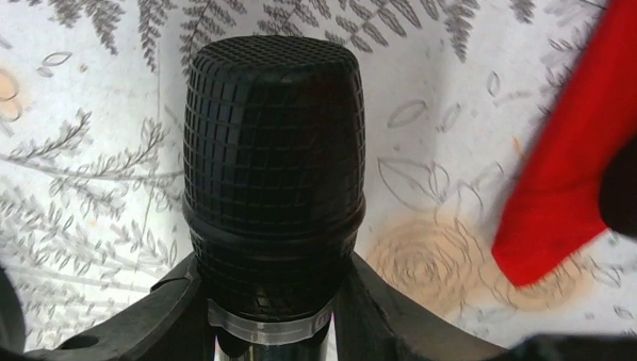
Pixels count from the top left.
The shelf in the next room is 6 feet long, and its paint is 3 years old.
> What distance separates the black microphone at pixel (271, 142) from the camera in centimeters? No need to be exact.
9
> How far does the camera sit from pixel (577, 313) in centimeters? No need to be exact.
17
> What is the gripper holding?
A black microphone
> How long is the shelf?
6 feet
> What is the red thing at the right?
A piece of red fabric or similar material
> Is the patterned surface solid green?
No
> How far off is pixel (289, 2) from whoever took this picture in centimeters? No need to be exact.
13
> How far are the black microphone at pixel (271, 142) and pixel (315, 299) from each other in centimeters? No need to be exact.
5
